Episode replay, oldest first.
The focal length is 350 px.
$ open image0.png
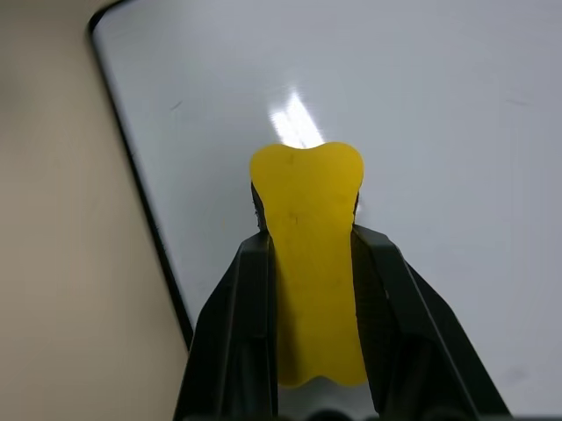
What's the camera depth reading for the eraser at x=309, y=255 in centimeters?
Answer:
8.9 cm
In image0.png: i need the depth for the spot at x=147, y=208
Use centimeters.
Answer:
14.1 cm
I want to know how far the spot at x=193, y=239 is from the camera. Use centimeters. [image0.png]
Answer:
13.7 cm
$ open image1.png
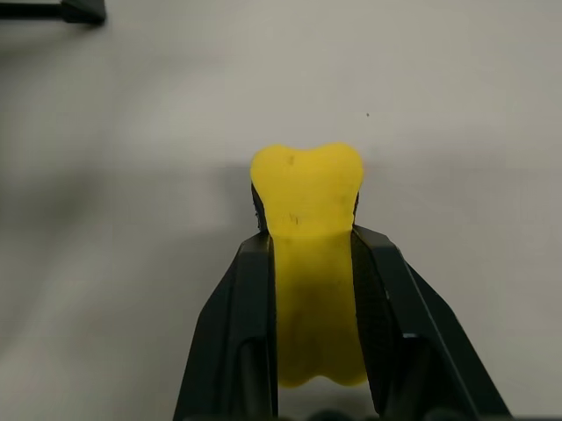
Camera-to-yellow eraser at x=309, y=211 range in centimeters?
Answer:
9.5 cm
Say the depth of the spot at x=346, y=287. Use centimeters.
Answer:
9.0 cm
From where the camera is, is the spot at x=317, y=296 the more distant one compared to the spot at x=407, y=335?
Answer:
Yes
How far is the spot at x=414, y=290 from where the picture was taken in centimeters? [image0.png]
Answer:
6.8 cm
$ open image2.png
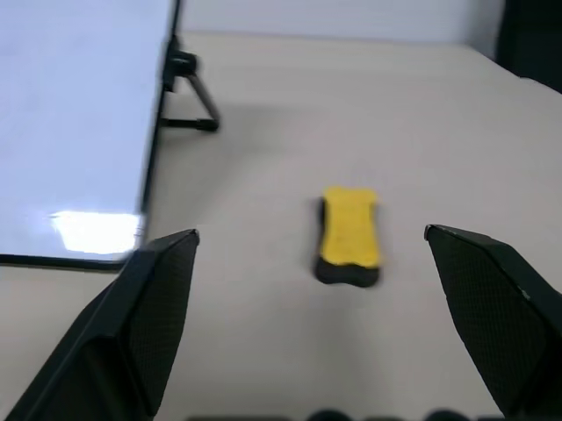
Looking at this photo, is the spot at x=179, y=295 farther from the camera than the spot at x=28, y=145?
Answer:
No
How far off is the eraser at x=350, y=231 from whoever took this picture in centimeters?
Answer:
20.4 cm
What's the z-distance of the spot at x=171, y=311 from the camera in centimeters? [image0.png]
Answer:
12.8 cm
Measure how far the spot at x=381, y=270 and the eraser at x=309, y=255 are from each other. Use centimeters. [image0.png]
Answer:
2.2 cm
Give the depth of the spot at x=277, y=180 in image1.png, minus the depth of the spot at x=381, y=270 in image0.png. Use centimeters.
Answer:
2.7 cm
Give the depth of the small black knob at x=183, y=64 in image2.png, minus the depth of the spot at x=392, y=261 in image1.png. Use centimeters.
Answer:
14.2 cm
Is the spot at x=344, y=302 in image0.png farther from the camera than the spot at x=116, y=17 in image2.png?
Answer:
No
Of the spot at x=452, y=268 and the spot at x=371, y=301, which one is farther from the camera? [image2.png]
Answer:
The spot at x=371, y=301
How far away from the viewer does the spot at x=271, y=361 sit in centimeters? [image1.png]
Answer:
6.5 cm
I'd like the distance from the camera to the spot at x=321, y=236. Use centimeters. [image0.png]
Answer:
9.1 cm
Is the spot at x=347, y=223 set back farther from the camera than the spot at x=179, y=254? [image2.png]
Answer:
Yes
